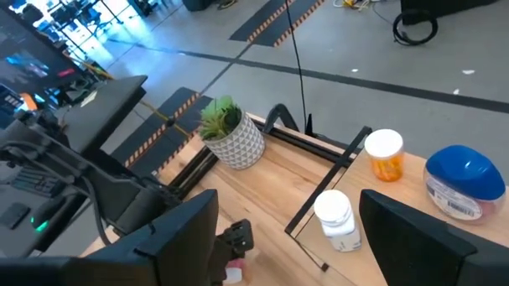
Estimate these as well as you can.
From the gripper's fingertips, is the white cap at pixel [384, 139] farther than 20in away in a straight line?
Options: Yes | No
No
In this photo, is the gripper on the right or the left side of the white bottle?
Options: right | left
left
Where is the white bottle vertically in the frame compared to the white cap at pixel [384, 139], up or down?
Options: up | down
down
